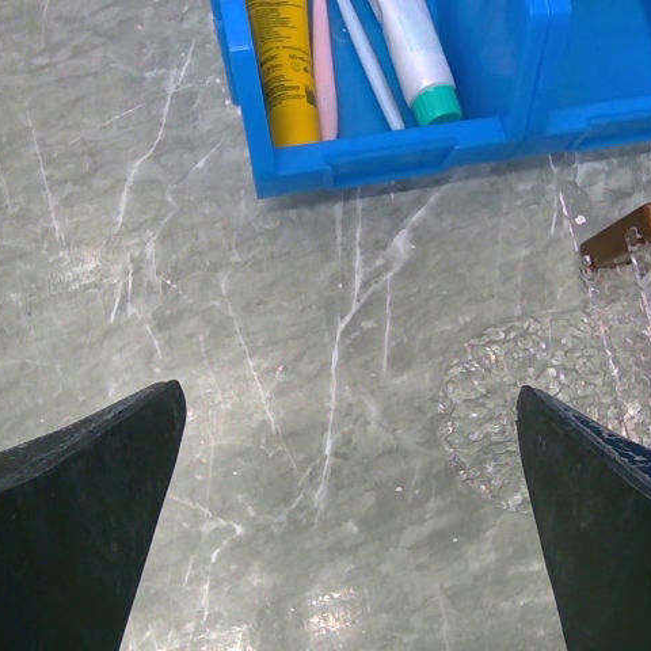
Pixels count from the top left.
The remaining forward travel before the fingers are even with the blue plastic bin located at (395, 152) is 196 millimeters.
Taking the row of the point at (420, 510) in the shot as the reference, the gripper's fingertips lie above it.
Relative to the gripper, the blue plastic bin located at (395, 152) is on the right.
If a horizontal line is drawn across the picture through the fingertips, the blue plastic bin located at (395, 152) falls above it.
